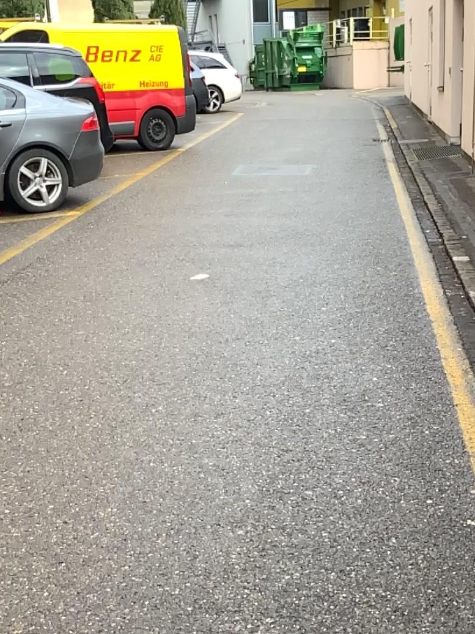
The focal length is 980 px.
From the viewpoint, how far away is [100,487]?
143 inches

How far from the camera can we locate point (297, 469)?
12.3ft

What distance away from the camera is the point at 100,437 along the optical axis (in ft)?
13.5

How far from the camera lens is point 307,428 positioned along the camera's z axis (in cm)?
415

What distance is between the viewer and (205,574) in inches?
117

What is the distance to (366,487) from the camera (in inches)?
141
